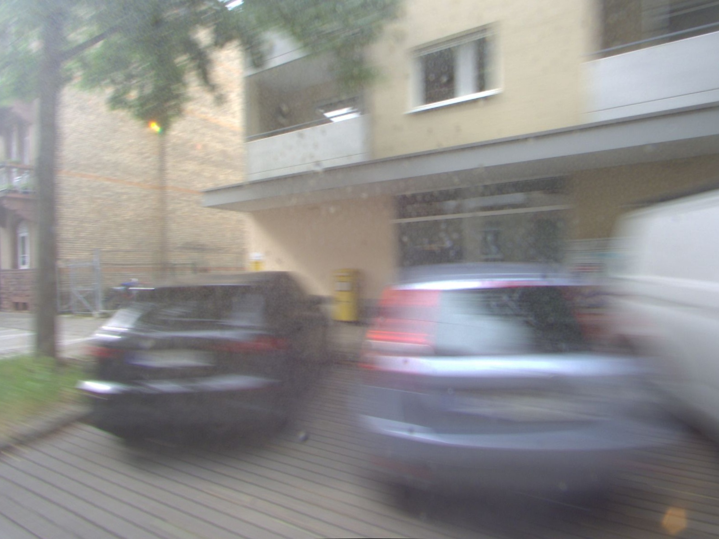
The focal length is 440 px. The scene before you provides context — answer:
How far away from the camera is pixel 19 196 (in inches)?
645

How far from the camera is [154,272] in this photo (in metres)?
19.7

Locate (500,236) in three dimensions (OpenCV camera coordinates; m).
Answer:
(2.90, -0.66, 8.99)

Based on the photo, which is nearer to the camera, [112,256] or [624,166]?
[624,166]

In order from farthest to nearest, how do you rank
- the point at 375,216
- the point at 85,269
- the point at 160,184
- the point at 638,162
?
the point at 160,184, the point at 85,269, the point at 375,216, the point at 638,162

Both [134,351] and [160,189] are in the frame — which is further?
[160,189]

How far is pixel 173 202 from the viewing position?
20.1 m

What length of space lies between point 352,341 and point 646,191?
18.9ft

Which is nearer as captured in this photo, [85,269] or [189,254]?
[85,269]

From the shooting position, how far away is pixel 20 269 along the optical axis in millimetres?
17628

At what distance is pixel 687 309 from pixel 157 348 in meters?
4.06

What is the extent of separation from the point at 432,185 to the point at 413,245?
1434 millimetres

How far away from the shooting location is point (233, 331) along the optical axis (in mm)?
3452

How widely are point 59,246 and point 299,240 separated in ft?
19.0

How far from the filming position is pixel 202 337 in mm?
3387

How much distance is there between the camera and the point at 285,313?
424 cm

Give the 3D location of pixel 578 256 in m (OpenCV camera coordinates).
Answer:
(3.94, -0.23, 7.86)

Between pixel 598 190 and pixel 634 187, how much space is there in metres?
0.56

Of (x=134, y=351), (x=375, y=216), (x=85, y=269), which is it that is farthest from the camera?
(x=85, y=269)

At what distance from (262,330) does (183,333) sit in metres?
0.60

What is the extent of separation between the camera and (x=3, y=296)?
18.5 meters

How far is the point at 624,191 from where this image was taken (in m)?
7.75

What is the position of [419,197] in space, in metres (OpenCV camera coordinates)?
(1.43, -1.66, 10.60)
